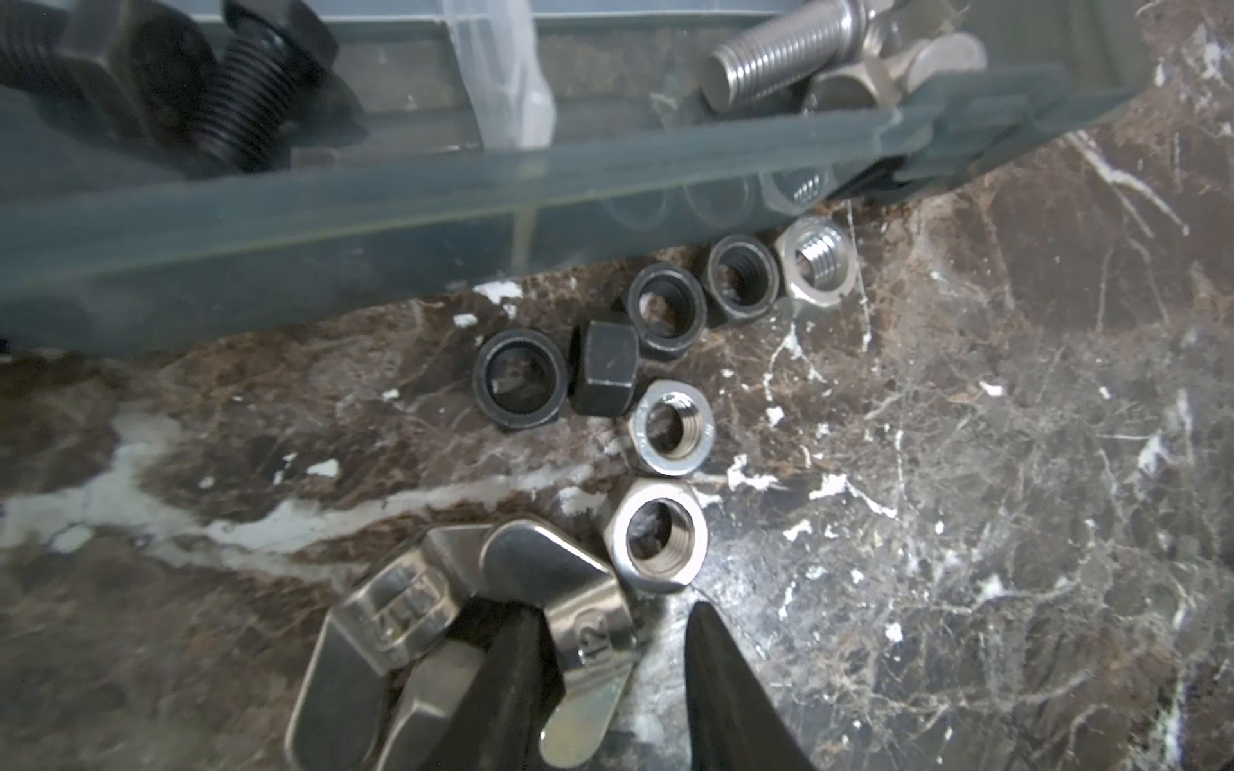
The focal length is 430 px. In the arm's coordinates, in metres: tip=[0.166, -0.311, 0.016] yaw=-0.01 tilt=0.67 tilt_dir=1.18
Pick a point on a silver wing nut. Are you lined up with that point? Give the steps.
Silver wing nut: at (580, 635)
Where the gripper would land if lowered straight down: (609, 635)
Offset right in the image ≈ -0.008 m
Offset up in the image ≈ 0.003 m
Image right, in the arm's axes = (cos(yaw), sin(yaw)) = (cos(-0.01), sin(-0.01)) = (1.000, -0.010)
Image up, in the arm's axes = (-sin(yaw), cos(yaw)) = (0.010, 1.000)
Move = offset right × image right + offset up × image up = -0.008 × (1.000, -0.010) + 0.003 × (0.010, 1.000) = (-0.008, 0.003) m
Target = tip + move = (0.166, -0.311) + (-0.008, 0.003) = (0.158, -0.308) m
Distance to move = √((-0.008)² + 0.003²) = 0.009 m
Lined up (within 0.02 m)? 0.009 < 0.02, so yes
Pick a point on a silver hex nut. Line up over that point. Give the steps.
Silver hex nut: at (657, 534)
Where the gripper would land if lowered straight down: (609, 635)
Offset right in the image ≈ 0.015 m
Offset up in the image ≈ 0.018 m
Image right, in the arm's axes = (cos(yaw), sin(yaw)) = (cos(-0.01), sin(-0.01)) = (1.000, -0.010)
Image up, in the arm's axes = (-sin(yaw), cos(yaw)) = (0.010, 1.000)
Move = offset right × image right + offset up × image up = 0.015 × (1.000, -0.010) + 0.018 × (0.010, 1.000) = (0.015, 0.018) m
Target = tip + move = (0.166, -0.311) + (0.015, 0.018) = (0.181, -0.293) m
Distance to move = √(0.015² + 0.018²) = 0.023 m
Lined up before moving (within 0.02 m)? 0.023 ≥ 0.02, so no
